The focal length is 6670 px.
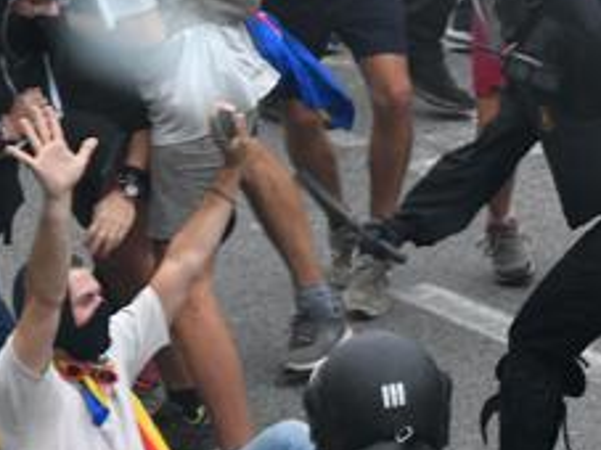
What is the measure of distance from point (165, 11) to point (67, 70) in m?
0.29

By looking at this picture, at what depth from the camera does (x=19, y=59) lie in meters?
15.8

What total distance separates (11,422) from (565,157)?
5.77 ft

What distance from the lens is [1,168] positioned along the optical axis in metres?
15.7

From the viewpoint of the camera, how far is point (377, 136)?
18.3 meters

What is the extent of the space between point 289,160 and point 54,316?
5673 millimetres

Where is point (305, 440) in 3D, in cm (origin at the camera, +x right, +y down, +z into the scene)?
(1, 44, 1366)

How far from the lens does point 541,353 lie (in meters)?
14.6

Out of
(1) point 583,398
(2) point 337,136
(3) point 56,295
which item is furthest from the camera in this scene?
(2) point 337,136

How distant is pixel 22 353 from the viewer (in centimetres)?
1300

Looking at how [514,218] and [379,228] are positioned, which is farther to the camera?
[514,218]

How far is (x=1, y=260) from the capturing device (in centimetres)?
1915

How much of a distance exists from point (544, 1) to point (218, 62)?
204 cm

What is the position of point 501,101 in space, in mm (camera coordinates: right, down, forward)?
(447, -274, 14812)

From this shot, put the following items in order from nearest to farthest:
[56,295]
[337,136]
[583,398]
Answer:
[56,295] < [583,398] < [337,136]

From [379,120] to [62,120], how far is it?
2.46m

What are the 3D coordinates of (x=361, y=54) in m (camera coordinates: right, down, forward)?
(0.17, -0.46, 18.07)

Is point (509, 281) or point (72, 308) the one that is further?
point (509, 281)

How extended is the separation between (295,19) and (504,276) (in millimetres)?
933

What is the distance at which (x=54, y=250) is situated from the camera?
13007mm

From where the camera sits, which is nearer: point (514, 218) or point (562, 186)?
point (562, 186)

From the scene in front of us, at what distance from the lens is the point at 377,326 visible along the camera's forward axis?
58.5 ft

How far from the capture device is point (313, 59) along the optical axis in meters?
17.2
